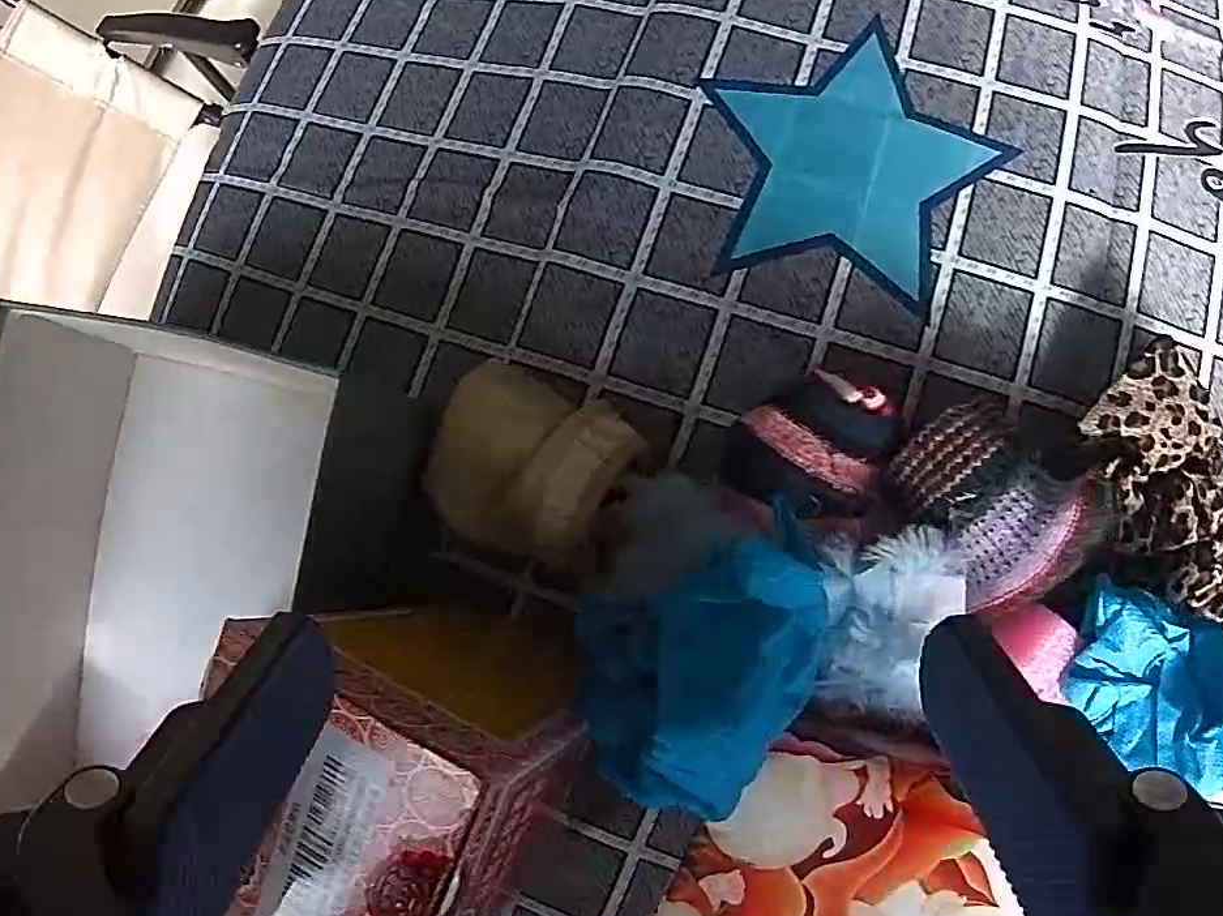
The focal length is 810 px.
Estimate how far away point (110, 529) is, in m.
0.36
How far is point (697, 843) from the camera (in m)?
0.22
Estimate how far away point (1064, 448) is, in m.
0.24
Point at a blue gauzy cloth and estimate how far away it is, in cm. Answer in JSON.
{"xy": [698, 677], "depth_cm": 19.4}
